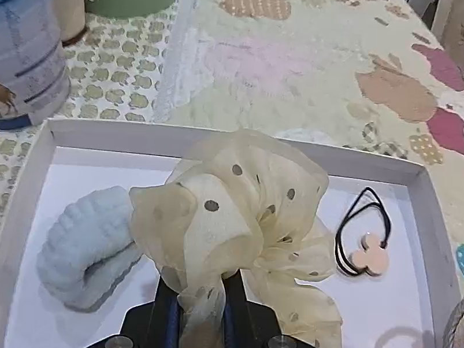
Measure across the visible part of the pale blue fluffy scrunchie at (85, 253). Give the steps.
Actual size ≈ 5.9 cm
Edge pixels: (58, 217), (128, 274)
Size in the image = √((128 - 58)² + (274 - 217)²) = 90 px
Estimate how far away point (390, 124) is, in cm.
35.3
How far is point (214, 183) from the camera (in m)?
0.121
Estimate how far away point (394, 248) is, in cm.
27.0
